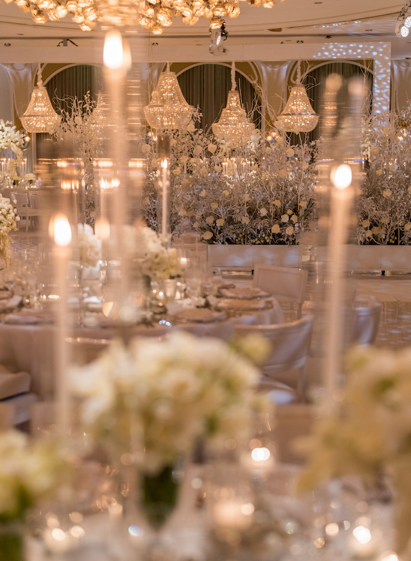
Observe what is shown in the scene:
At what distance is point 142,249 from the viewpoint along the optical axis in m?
2.53

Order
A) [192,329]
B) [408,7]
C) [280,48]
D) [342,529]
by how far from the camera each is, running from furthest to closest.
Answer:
1. [280,48]
2. [408,7]
3. [192,329]
4. [342,529]

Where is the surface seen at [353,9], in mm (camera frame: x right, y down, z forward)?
(2457, -4510, 9609)

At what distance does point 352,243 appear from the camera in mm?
6887

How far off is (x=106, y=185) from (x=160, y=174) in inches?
116

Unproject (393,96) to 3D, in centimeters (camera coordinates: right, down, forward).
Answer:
(469, -459, 1441)

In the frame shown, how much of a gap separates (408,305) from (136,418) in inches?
205

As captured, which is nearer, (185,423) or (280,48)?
(185,423)

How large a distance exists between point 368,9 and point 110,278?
9795 mm

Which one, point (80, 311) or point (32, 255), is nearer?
point (80, 311)

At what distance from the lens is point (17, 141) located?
12594 mm

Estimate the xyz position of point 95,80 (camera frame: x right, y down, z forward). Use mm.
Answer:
(-182, -332, 958)

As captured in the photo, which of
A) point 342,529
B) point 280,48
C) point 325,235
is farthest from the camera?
point 280,48

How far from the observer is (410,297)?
5789 millimetres

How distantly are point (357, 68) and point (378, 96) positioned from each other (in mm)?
1582

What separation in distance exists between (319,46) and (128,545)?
1310 centimetres

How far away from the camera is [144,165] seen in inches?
297

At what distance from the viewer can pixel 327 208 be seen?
1.26m

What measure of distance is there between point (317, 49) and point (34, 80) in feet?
22.4

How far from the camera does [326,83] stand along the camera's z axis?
48.4ft

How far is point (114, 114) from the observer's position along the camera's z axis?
2.31 ft

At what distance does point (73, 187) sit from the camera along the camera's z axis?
16.1 feet

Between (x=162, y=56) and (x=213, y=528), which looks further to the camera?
(x=162, y=56)
